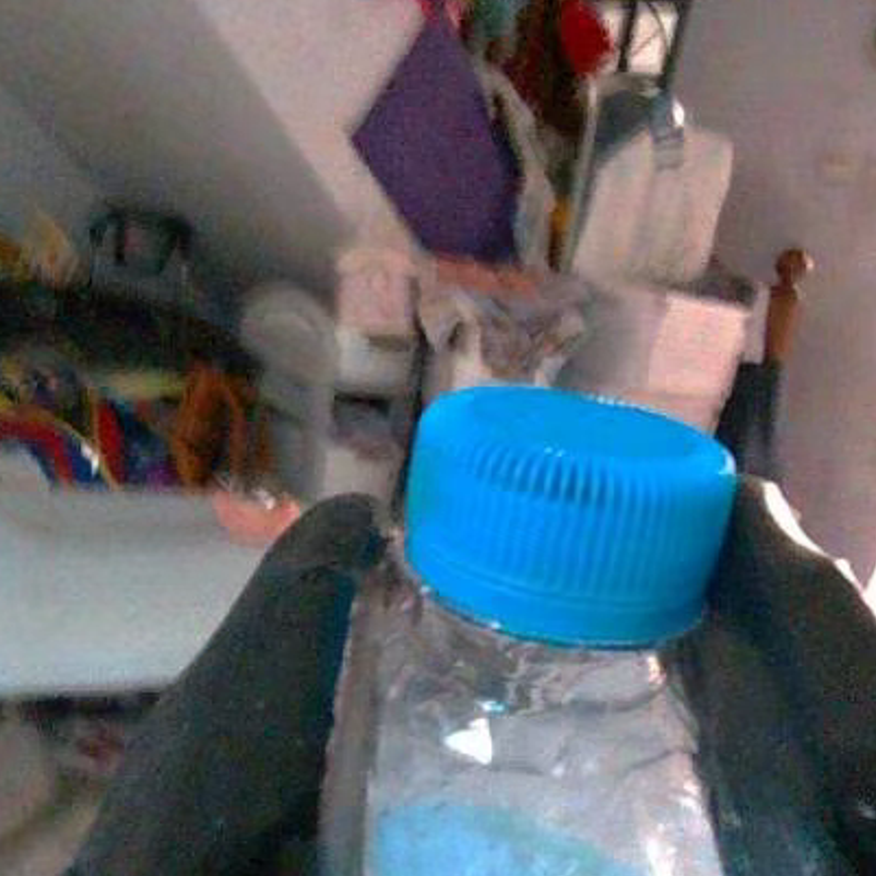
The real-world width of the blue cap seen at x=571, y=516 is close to 2.9 cm.
